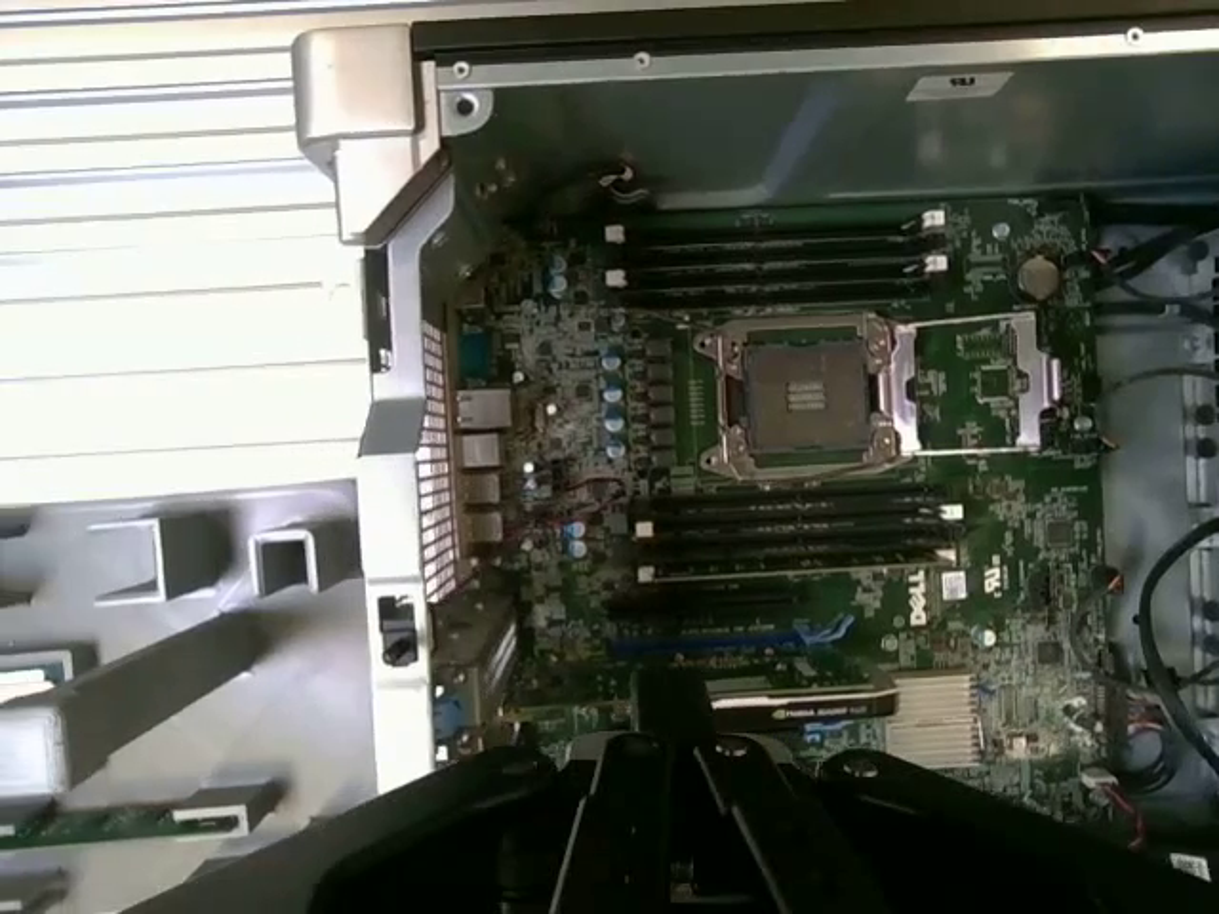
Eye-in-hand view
(1) How wide must the gripper open to fit around the chip at [806, 391]? Give it in centimetres. Just the number.
Solution: 5.8
(2) In this picture, how far from the camera is the green motherboard at [793, 465]? Give it in centimetres. Just the number.
Solution: 35.8
